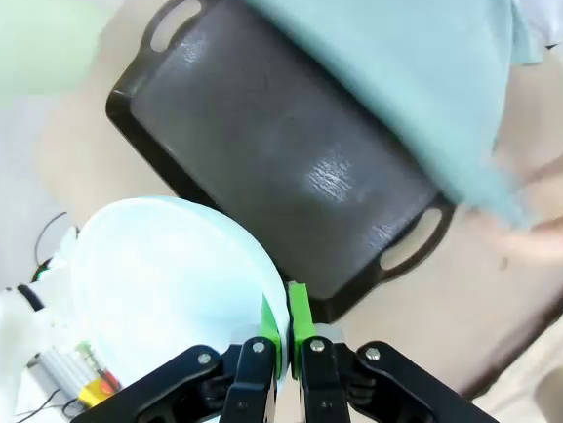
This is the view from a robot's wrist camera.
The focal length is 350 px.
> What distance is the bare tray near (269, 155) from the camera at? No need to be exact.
15 in
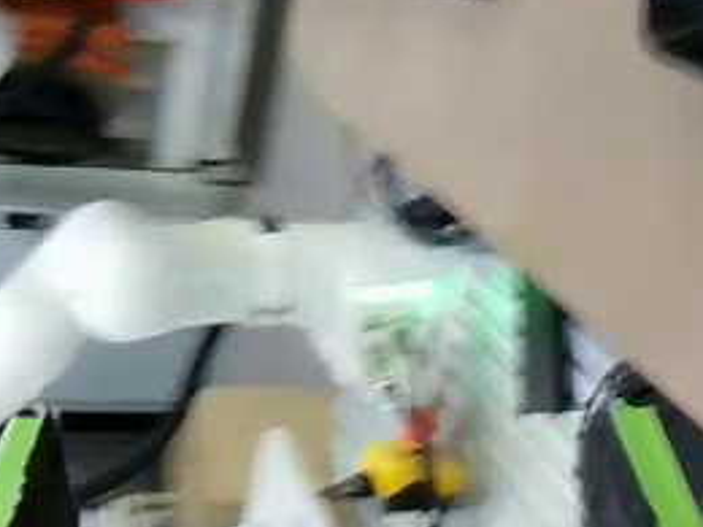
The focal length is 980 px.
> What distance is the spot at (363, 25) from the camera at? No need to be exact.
36 in
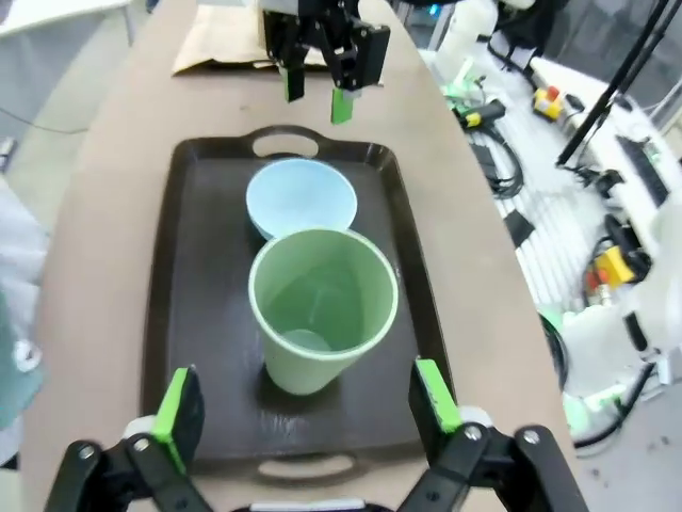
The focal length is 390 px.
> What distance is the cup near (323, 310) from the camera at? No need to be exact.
13 in
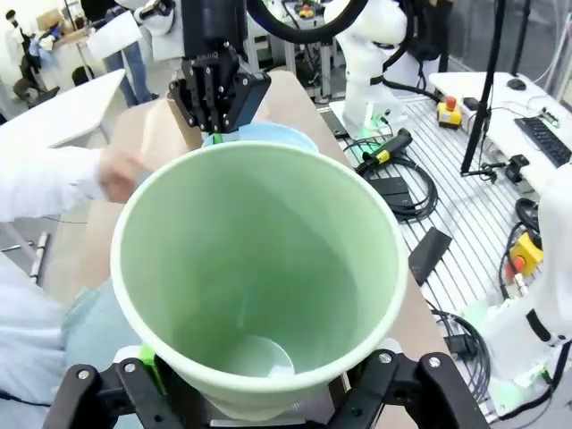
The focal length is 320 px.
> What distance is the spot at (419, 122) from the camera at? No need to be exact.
39 in
